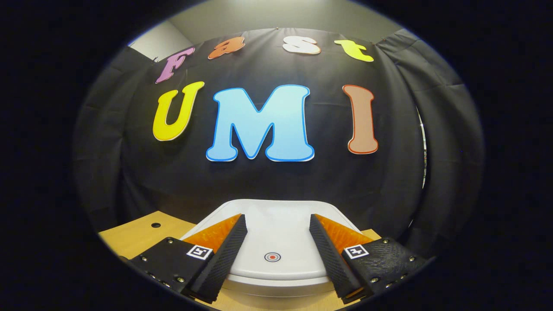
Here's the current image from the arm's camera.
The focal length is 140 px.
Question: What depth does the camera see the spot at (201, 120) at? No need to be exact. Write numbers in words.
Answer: seventeen inches

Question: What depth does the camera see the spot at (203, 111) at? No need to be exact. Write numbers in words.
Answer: seventeen inches

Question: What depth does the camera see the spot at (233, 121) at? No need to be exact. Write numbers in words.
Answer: sixteen inches

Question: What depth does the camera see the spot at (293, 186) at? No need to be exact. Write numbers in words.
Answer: seventeen inches

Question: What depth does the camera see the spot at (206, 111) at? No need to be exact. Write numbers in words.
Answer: seventeen inches

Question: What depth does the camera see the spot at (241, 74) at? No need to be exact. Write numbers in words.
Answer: seventeen inches

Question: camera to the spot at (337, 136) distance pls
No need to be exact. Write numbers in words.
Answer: sixteen inches

